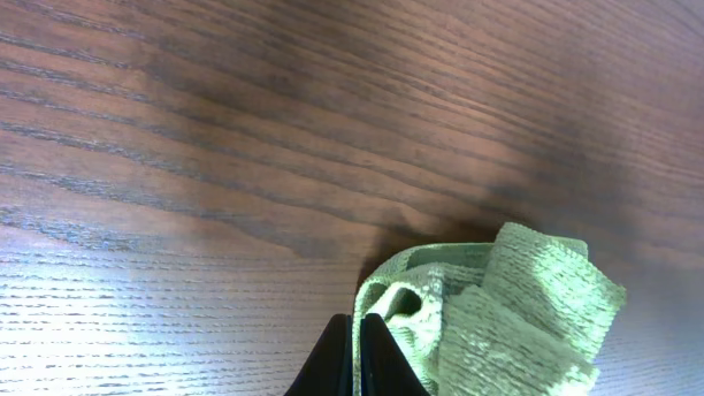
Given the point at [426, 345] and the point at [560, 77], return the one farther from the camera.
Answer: Comparing the point at [426, 345] with the point at [560, 77], the object at greater depth is the point at [560, 77].
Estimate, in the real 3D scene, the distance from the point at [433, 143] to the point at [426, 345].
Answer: A straight line from the point at [433, 143] to the point at [426, 345] would be 102 millimeters long.
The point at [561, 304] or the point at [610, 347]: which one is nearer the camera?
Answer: Of the two, the point at [561, 304] and the point at [610, 347], the one nearest the camera is the point at [561, 304].
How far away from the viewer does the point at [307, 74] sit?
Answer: The distance between the camera and the point at [307, 74] comes out to 168 millimeters.
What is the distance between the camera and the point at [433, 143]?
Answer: The range from the camera to the point at [433, 143] is 200 millimeters.
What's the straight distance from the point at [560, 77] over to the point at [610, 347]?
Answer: Measured in 3D, the distance from the point at [560, 77] to the point at [610, 347] is 215 millimeters.
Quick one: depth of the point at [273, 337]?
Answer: The scene depth at the point at [273, 337] is 174 millimeters.
